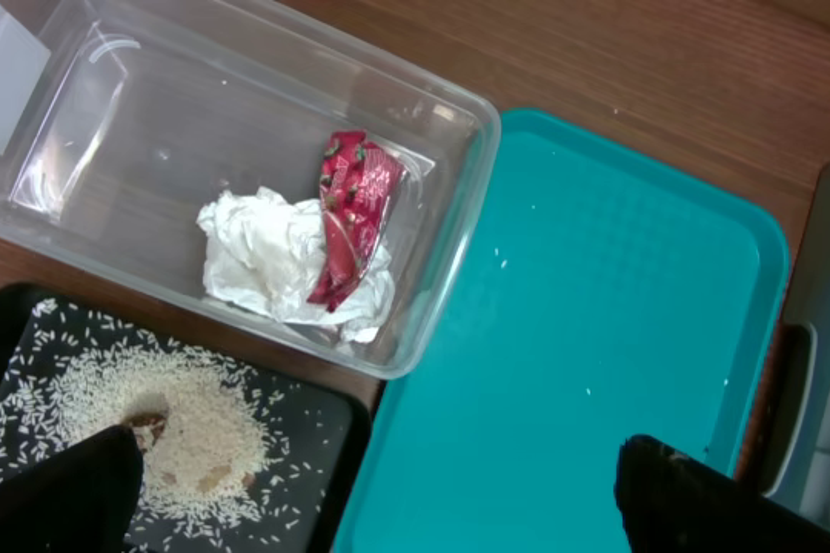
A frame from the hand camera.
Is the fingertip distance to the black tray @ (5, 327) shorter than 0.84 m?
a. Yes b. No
a.
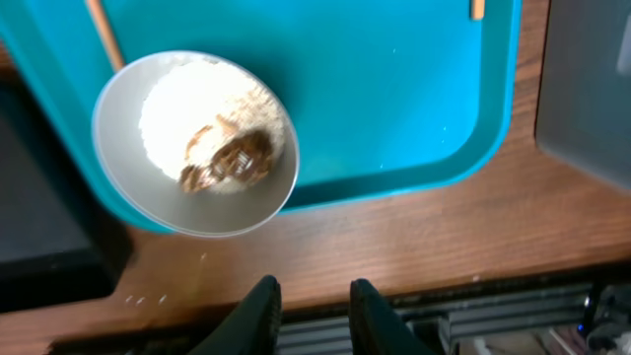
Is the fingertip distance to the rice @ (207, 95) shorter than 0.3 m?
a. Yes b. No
a.
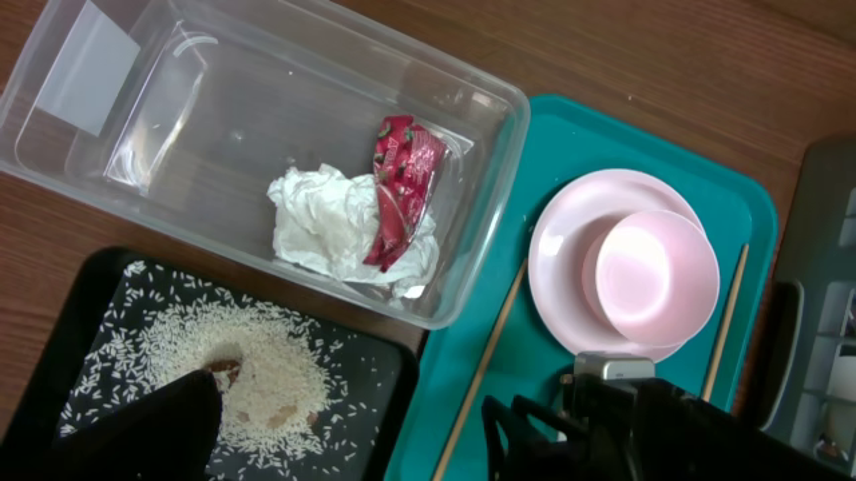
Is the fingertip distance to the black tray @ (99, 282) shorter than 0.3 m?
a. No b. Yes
a.
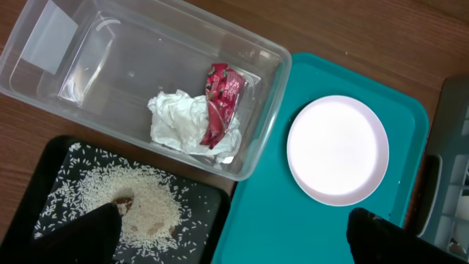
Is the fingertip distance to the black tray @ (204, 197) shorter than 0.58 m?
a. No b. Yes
b.
